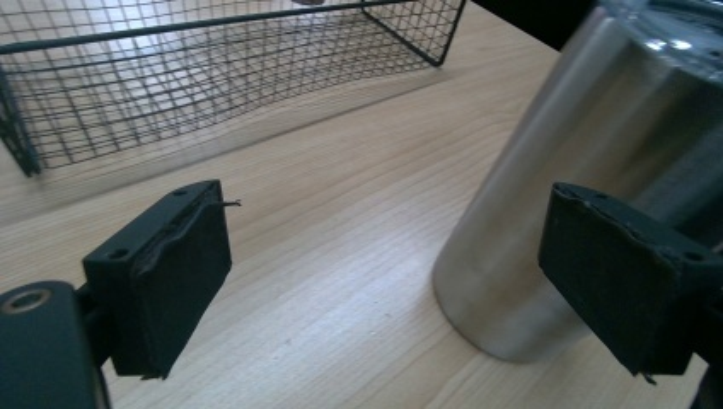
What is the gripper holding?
Nothing; its jaws are open
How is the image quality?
Slightly blurry and grainy
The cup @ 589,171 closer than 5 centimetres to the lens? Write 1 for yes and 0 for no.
0
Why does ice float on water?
Ice floats because it is less dense than liquid water.
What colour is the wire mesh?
The wire mesh is black.
